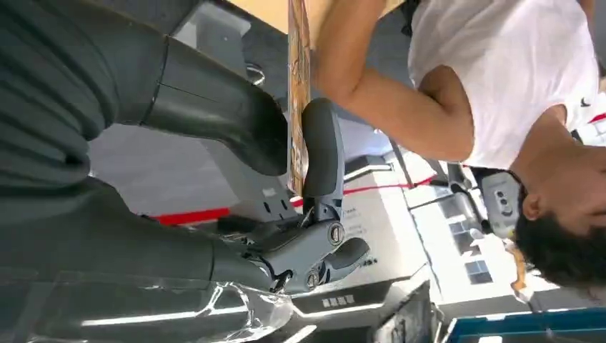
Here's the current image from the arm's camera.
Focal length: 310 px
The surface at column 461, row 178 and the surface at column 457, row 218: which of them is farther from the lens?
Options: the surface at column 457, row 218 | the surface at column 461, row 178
the surface at column 457, row 218
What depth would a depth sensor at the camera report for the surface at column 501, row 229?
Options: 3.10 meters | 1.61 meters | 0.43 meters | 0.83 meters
1.61 meters
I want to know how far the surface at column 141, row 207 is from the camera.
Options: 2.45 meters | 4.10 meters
4.10 meters
